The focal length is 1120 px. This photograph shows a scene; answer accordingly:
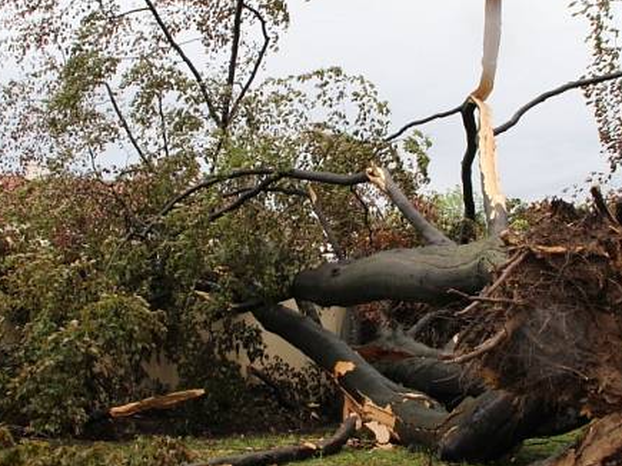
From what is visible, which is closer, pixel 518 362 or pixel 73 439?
pixel 518 362

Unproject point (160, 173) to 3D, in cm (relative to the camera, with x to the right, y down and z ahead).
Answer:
(-137, -54, 1029)

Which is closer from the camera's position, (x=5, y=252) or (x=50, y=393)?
(x=50, y=393)

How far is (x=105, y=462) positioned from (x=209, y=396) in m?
2.62

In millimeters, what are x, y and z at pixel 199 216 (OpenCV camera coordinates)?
(-956, -143, 9677)

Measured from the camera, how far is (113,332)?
29.8 ft

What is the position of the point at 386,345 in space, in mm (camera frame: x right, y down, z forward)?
(709, 1046, 10517)

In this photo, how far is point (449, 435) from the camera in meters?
7.78

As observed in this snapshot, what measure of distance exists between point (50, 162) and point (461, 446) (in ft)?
16.7

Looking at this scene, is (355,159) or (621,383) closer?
(621,383)

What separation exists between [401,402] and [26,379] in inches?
116

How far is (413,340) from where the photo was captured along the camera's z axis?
10.6 meters

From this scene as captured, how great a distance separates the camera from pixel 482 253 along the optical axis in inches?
329

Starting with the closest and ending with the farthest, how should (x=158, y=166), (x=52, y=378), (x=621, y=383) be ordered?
1. (x=621, y=383)
2. (x=52, y=378)
3. (x=158, y=166)

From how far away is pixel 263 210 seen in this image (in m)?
10.2

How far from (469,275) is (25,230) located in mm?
4205

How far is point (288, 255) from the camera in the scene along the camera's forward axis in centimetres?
1014

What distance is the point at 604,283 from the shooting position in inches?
234

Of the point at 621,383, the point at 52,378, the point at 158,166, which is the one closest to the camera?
the point at 621,383

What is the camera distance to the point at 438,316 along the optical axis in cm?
1084

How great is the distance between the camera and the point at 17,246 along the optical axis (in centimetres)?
1018

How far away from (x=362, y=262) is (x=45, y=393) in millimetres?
2783

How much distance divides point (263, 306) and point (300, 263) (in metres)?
0.59
